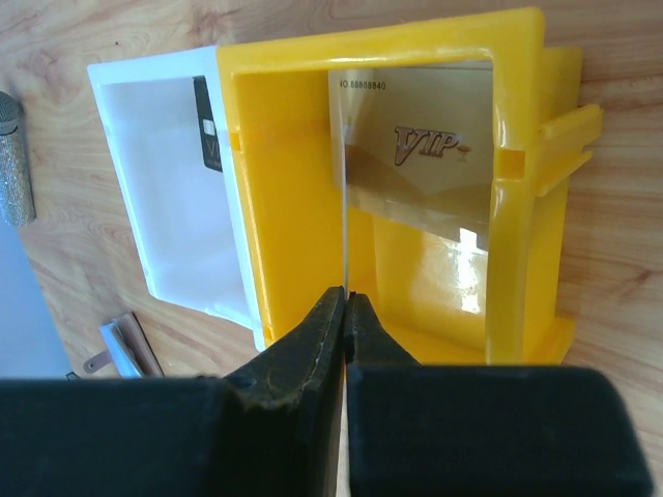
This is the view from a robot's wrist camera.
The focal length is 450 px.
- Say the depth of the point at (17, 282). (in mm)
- 930 millimeters.
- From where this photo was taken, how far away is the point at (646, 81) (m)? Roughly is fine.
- It's about 0.14 meters away.
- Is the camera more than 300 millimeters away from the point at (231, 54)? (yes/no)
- No
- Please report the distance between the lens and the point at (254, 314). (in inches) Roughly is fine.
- Looks like 8 inches.
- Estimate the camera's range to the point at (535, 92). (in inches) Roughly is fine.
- It's 4 inches away.
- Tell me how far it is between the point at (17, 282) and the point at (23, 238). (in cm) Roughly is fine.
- About 12 centimeters.
